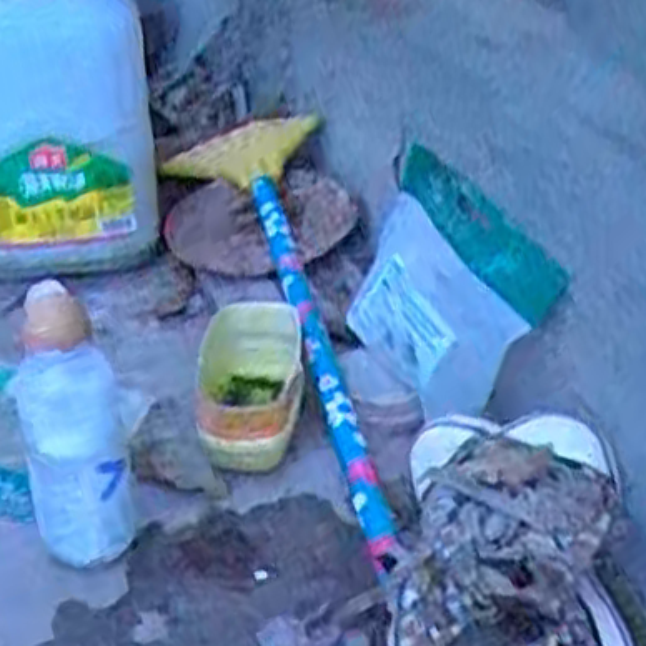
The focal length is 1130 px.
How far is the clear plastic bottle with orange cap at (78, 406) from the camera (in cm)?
73.3
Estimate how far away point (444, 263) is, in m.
0.860
